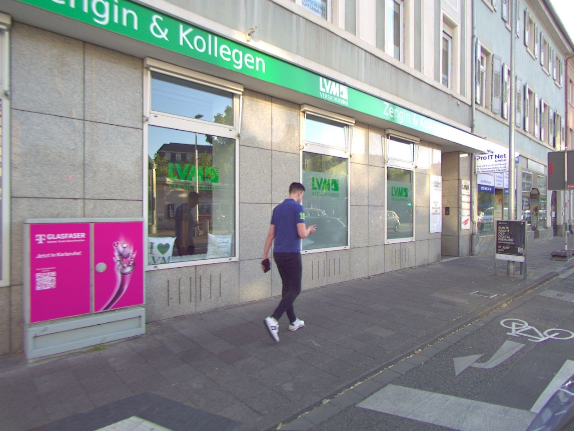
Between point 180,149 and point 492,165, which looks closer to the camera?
point 180,149

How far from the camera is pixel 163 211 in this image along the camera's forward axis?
17891 mm

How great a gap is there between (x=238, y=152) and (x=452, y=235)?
863 cm

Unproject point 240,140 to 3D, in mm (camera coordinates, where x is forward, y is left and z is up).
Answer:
(5505, 715, 1116)

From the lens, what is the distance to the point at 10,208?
11.8ft

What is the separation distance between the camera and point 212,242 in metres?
5.35

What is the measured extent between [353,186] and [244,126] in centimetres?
288

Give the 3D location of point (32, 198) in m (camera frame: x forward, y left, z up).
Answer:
(3.69, 2.66, 0.17)

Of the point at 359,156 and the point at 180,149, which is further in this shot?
the point at 180,149

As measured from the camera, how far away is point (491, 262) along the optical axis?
9915 millimetres

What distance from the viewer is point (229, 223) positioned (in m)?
5.72

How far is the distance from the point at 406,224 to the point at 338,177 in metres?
3.06

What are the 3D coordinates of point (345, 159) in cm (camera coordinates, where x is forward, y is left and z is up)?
(750, -123, 114)

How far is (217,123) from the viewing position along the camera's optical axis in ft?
17.1

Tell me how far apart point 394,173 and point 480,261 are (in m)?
3.42

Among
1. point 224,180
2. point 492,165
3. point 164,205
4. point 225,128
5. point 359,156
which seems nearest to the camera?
point 225,128

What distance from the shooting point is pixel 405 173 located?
375 inches

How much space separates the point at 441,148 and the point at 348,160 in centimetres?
548

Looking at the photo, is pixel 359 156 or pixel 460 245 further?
pixel 460 245

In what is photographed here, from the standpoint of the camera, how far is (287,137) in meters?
6.15

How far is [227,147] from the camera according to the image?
571 cm

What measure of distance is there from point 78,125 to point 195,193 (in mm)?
2383

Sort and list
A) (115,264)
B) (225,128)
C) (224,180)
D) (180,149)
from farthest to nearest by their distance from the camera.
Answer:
(180,149)
(224,180)
(225,128)
(115,264)
